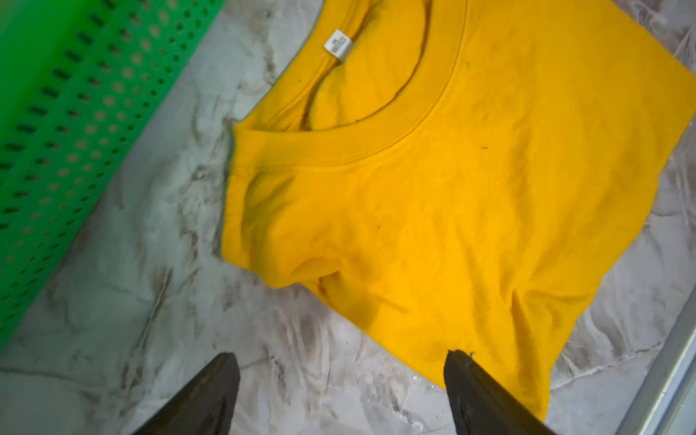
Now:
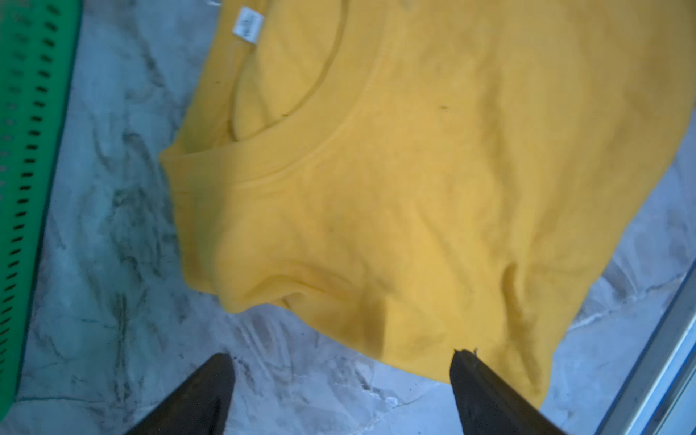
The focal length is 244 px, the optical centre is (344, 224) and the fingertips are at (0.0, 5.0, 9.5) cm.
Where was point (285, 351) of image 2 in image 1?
[326, 358]
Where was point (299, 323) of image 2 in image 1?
[346, 330]
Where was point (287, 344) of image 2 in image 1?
[329, 351]
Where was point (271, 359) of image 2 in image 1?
[310, 365]
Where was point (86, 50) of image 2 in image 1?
[213, 39]
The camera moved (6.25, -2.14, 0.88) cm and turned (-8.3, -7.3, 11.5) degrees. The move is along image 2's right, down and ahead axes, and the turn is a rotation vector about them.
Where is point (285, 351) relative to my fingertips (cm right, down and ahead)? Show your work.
In image 1: (326, 358)
Lens distortion: small
With the camera's turn undone = (326, 358) rotated by (8.3, 7.3, -11.5) degrees = (379, 314)
Parallax in x = 379 − 285 = 94 px
Pixels from centre = 379 − 344 = 35 px
Depth = (focal length × move right − pixels from centre × move ahead) ÷ parallax = (244 × 6.25 − 35 × 0.88) ÷ 94 = (1525 − 30.8) ÷ 94 = 1494.2 ÷ 94 = 15.9 cm
Right of the camera ≈ -3.8 cm
Down from the camera ≈ 7.7 cm
Offset = (right, down, depth) − fingertips = (-3.8, 7.7, 15.9) − (0.0, 5.0, 9.5) = (-3.8, 2.7, 6.4) cm
Would the fingertips close on that exact spot? no
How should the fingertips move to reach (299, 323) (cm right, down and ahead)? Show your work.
In image 1: (346, 330)
Lens distortion: small
With the camera's turn undone = (346, 330) rotated by (8.3, 7.3, -11.5) degrees = (393, 286)
Parallax in x = 393 − 299 = 94 px
Pixels from centre = 393 − 344 = 49 px
Depth = (focal length × move right − pixels from centre × move ahead) ÷ parallax = (244 × 6.25 − 49 × 0.88) ÷ 94 = (1525 − 43.12) ÷ 94 = 1481.88 ÷ 94 = 15.8 cm
Right of the camera ≈ -2.9 cm
Down from the camera ≈ 6.0 cm
Offset = (right, down, depth) − fingertips = (-2.9, 6.0, 15.8) − (0.0, 5.0, 9.5) = (-2.9, 1.0, 6.3) cm
Would the fingertips close on that exact spot? no
